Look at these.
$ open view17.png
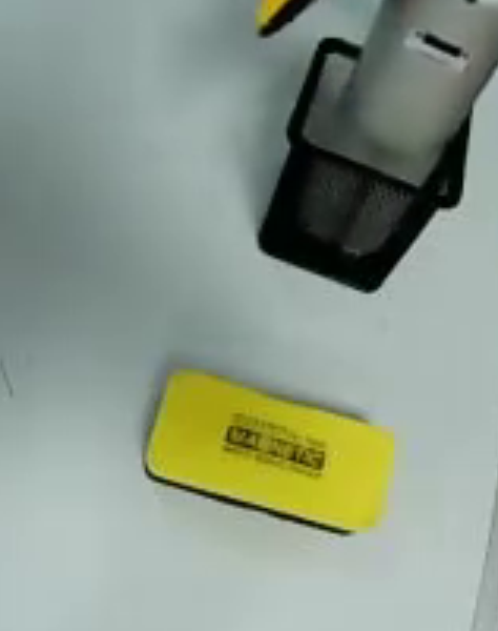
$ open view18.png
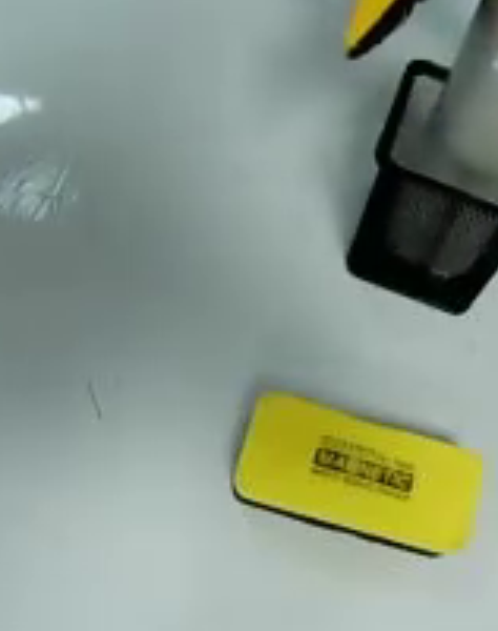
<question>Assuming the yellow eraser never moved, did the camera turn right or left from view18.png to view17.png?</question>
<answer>right</answer>
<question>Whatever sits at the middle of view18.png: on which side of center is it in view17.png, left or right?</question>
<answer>left</answer>
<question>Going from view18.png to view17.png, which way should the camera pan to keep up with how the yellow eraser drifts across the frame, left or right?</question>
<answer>left</answer>
